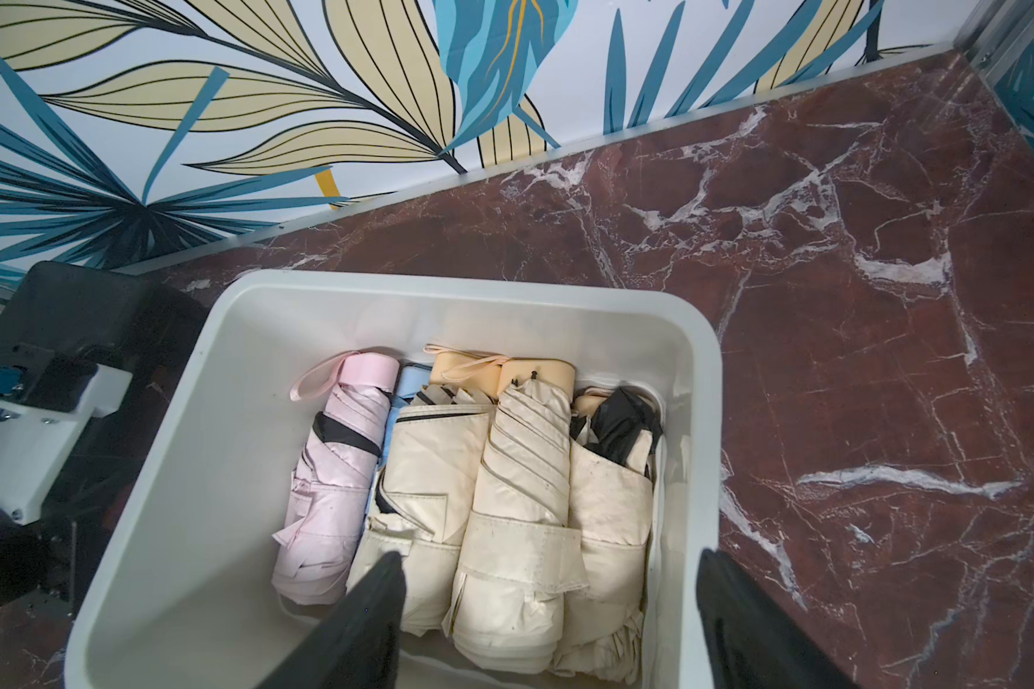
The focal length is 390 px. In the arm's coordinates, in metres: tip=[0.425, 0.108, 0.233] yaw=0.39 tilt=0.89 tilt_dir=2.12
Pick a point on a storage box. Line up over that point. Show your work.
Storage box: at (185, 630)
Where the gripper would land: (603, 547)
Offset right in the picture: about -0.232 m
Offset up in the picture: about -0.041 m
Picture right, in the arm's axes = (cos(yaw), sin(yaw)) = (cos(0.39), sin(0.39)) = (0.925, 0.380)
Picture up, in the arm's axes = (-sin(yaw), cos(yaw)) = (-0.380, 0.925)
Move = offset right * picture right + offset up * picture up = -0.232 * (0.925, 0.380) + (-0.041) * (-0.380, 0.925) = (-0.199, -0.126) m
Goal = tip + move = (0.425, 0.108) + (-0.199, -0.126) = (0.226, -0.018) m
Length of the move = sqrt((-0.199)^2 + (-0.126)^2) = 0.236 m
Lined up already (within 0.02 m)? 0.236 >= 0.02, so no
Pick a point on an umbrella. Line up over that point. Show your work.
Umbrella: at (334, 474)
Where the gripper would land: (603, 547)
Offset right in the picture: about -0.178 m
Offset up in the picture: about 0.040 m
Picture right, in the arm's axes = (cos(yaw), sin(yaw)) = (cos(0.39), sin(0.39)) = (0.925, 0.380)
Picture up, in the arm's axes = (-sin(yaw), cos(yaw)) = (-0.380, 0.925)
Move = offset right * picture right + offset up * picture up = -0.178 * (0.925, 0.380) + 0.040 * (-0.380, 0.925) = (-0.180, -0.031) m
Goal = tip + move = (0.425, 0.108) + (-0.180, -0.031) = (0.245, 0.077) m
Length of the move = sqrt((-0.180)^2 + (-0.031)^2) = 0.183 m
Lined up already (within 0.02 m)? 0.183 >= 0.02, so no
